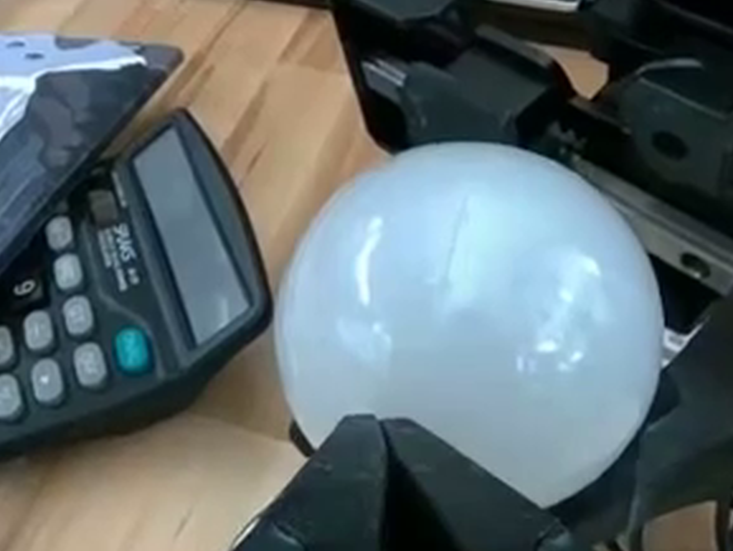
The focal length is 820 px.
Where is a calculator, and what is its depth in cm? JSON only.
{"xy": [130, 303], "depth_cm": 27.2}
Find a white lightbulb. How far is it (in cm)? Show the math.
Pixel: (467, 316)
Opposite edges: (293, 262), (660, 363)
Apparent size = sqrt((660 - 293)**2 + (363 - 262)**2) = 381 px
Actual size ~ 5.7 cm
Depth = focal length * actual size / apparent size = 820 * 5.7 / 381 = 12.3 cm
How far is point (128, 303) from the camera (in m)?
0.272
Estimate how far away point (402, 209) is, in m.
0.123
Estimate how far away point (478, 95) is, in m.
0.166
